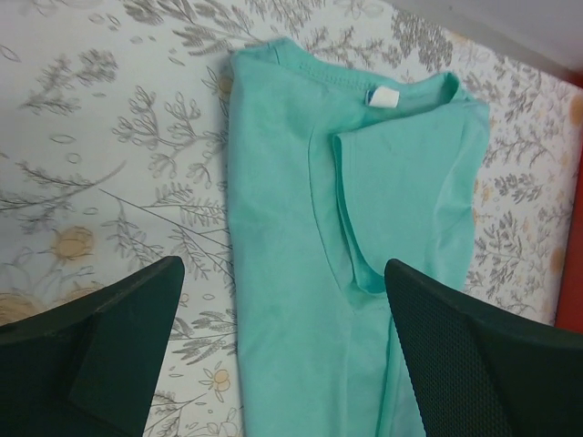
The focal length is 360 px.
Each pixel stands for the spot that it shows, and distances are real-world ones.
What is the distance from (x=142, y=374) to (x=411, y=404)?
13.28 inches

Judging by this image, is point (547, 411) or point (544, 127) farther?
point (544, 127)

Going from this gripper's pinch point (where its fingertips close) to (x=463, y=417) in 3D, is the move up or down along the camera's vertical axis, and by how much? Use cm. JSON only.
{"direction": "down", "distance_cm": 2.8}

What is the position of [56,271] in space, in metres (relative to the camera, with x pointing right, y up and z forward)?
(-0.127, -0.028, 0.197)

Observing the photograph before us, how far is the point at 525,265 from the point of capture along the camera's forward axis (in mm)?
450

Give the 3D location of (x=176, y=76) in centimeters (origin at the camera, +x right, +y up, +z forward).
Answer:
(-6.6, 8.8, 21.7)

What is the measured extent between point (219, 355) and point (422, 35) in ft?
1.039

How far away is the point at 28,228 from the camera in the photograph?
188 millimetres

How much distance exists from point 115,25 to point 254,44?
86 mm

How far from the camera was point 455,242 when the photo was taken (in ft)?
1.154

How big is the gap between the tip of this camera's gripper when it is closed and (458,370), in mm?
80

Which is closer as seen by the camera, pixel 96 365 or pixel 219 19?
pixel 96 365

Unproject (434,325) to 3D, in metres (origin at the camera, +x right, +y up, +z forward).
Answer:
(0.042, -0.029, 0.099)

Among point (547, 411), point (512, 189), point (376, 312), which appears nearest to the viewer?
point (547, 411)

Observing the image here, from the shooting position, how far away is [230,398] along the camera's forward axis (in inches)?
10.32

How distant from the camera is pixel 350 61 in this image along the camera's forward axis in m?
0.279

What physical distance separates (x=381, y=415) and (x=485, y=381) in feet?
1.019

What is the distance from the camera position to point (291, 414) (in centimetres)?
29.1

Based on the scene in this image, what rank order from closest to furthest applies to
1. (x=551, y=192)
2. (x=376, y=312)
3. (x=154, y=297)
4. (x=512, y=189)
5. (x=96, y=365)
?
1. (x=96, y=365)
2. (x=154, y=297)
3. (x=376, y=312)
4. (x=512, y=189)
5. (x=551, y=192)

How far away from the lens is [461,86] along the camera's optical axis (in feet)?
1.087

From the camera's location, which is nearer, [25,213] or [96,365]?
[96,365]

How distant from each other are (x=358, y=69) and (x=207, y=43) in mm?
123

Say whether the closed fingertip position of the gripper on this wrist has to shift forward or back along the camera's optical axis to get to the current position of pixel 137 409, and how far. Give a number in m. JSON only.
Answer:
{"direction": "back", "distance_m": 0.044}

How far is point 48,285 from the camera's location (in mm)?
196

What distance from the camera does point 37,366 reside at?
63 millimetres

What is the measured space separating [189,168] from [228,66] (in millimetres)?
72

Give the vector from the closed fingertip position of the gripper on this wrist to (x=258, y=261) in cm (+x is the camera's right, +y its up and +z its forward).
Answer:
(-1.7, -1.1, 10.9)
